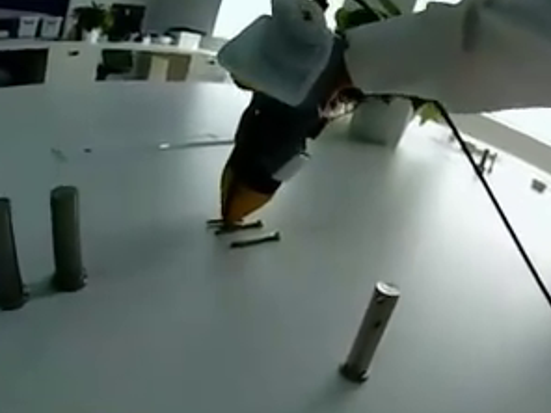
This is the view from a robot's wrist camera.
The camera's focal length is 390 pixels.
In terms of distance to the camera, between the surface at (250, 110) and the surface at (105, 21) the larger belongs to the surface at (105, 21).
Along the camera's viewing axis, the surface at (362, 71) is 295 mm out.
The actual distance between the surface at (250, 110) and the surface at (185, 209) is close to 114 mm.
